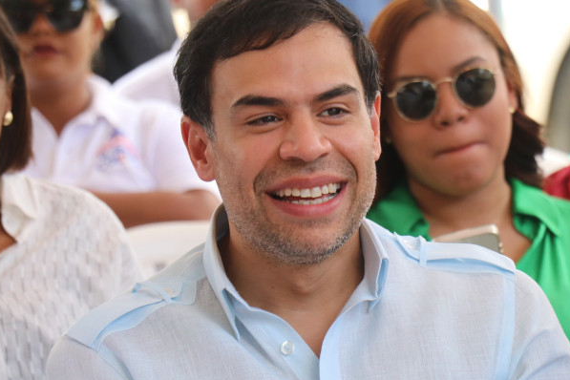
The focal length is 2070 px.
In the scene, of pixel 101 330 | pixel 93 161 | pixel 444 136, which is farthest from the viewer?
pixel 93 161

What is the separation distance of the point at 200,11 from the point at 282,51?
4.55 meters

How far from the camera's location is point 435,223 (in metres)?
5.46

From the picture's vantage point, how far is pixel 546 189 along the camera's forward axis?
6149mm

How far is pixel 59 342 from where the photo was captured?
377cm

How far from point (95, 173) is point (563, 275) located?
2.57 meters

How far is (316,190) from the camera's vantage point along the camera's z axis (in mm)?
3836

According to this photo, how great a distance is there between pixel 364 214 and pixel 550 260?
4.00 ft

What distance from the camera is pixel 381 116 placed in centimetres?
543

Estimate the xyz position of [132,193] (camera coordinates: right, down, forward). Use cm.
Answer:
(-50, 1, 671)

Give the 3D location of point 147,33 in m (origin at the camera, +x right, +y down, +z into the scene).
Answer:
(-0.67, -0.76, 10.10)

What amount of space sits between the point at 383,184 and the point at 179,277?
5.34 feet

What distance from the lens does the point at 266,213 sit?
3869 mm

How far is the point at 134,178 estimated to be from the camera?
23.3ft

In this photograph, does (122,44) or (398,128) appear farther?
(122,44)

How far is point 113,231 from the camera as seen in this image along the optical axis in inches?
211

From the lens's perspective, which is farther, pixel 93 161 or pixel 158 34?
pixel 158 34

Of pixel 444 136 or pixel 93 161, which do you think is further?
pixel 93 161

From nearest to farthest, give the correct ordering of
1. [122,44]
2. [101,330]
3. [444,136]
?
[101,330]
[444,136]
[122,44]

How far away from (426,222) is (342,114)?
1.51 m

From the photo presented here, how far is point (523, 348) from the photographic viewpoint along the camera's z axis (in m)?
3.82

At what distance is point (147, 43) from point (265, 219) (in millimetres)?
6335

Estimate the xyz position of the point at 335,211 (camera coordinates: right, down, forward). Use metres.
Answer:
(0.09, 0.04, 3.86)
